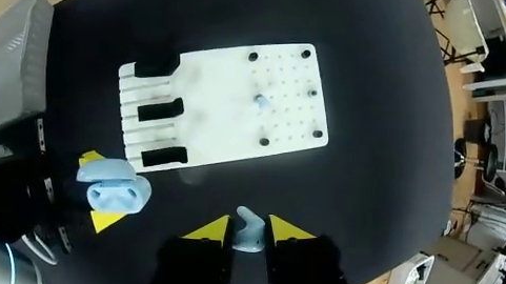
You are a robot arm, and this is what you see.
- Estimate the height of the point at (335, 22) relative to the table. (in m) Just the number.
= 0.000
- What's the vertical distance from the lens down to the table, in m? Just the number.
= 0.310
